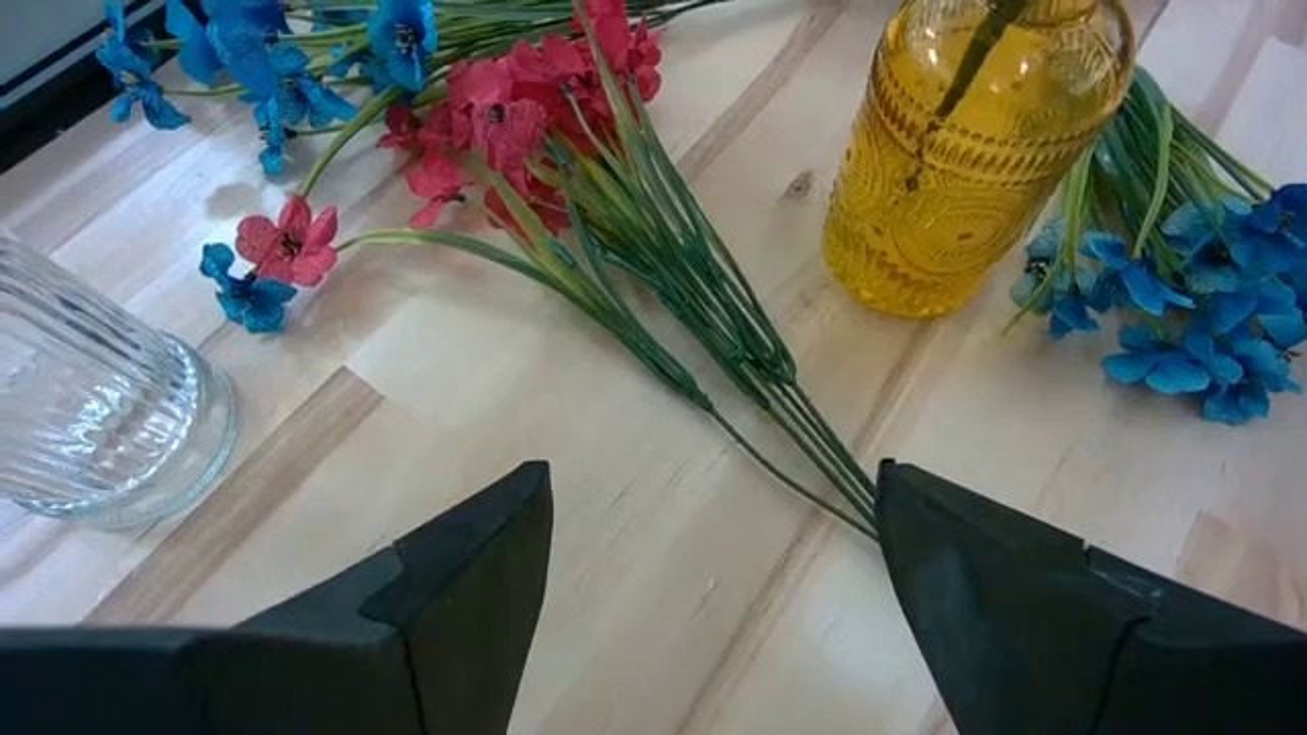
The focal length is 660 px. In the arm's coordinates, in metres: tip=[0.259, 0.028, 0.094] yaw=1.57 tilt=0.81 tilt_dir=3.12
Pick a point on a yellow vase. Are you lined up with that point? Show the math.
Yellow vase: pixel (960, 152)
Where the gripper would land if lowered straight down: (687, 588)
Gap right in the picture ≈ 0.071 m
Gap up in the picture ≈ 0.099 m
Picture right, in the arm's axes = (cos(yaw), sin(yaw)) = (cos(1.57), sin(1.57)) = (0.001, 1.000)
Picture up, in the arm's axes = (-sin(yaw), cos(yaw)) = (-1.000, 0.001)
Move = gap right · picture right + gap up · picture up = 0.071 · (0.001, 1.000) + 0.099 · (-1.000, 0.001) = (-0.099, 0.071) m
New position = tip + move = (0.259, 0.028) + (-0.099, 0.071) = (0.160, 0.099) m
Length of the move = √((-0.099)² + 0.071²) = 0.122 m
Lined up (within 0.02 m)? 0.122 ≥ 0.02, so no
